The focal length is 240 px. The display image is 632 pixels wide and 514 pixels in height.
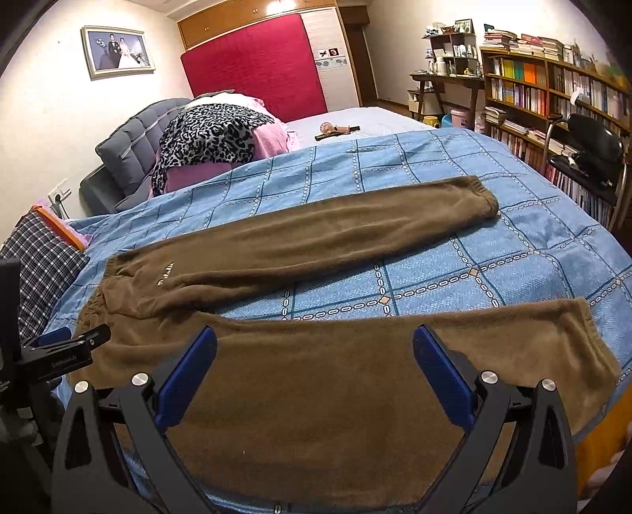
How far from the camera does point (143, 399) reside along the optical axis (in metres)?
0.054

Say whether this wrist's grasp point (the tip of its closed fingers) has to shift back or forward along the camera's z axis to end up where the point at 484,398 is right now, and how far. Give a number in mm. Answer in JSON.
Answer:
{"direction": "back", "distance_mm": 74}

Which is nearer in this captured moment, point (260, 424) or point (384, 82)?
point (260, 424)

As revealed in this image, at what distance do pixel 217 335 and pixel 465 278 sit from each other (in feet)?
1.110

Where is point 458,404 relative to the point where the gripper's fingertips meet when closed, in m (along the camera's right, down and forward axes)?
(0.050, 0.014, -0.067)

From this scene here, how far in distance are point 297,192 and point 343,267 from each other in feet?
0.978

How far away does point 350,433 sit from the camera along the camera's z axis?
0.567 feet

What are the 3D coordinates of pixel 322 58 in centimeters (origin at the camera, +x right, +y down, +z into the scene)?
(14.7, -306.8, 279.1)

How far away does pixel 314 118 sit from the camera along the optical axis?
90.40 inches

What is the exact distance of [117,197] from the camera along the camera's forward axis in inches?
44.60

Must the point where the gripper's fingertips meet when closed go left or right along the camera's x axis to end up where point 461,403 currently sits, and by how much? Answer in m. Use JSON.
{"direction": "right", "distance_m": 0.050}

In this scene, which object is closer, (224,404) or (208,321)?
(224,404)

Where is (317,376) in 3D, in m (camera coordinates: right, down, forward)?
(0.004, 0.117, 0.223)

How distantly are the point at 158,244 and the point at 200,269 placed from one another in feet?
0.731

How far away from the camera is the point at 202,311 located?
344 mm

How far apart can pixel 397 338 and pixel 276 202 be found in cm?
44.4

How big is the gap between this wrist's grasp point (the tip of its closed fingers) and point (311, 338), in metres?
0.140

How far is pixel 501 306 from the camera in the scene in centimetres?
20.4

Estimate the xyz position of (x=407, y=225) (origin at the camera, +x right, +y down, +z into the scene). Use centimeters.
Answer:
(15.6, -5.6, 37.9)

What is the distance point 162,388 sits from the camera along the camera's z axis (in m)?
0.064

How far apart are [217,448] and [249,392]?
77 millimetres

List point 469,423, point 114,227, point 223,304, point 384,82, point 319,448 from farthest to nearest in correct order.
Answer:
point 384,82
point 114,227
point 223,304
point 319,448
point 469,423

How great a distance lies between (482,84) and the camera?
1.496m

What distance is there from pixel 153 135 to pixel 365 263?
6.434 ft

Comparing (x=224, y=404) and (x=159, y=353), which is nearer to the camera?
(x=224, y=404)

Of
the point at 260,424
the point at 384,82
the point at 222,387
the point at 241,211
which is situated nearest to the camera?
the point at 260,424

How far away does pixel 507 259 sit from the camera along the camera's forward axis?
0.271 metres
